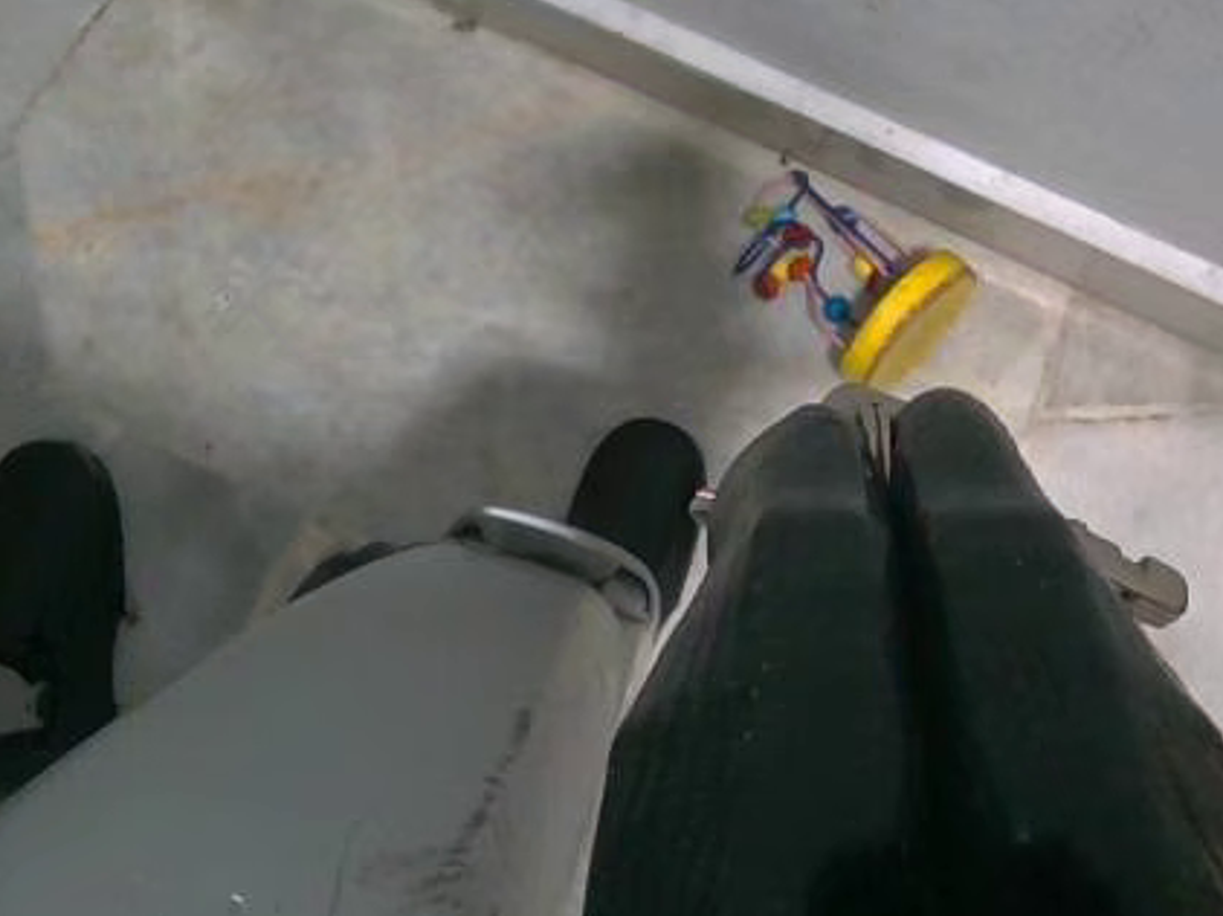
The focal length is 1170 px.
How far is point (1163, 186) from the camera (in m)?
0.509
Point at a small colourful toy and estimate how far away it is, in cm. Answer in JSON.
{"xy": [850, 271], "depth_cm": 64.7}
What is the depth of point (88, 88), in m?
0.671
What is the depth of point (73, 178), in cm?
66.8
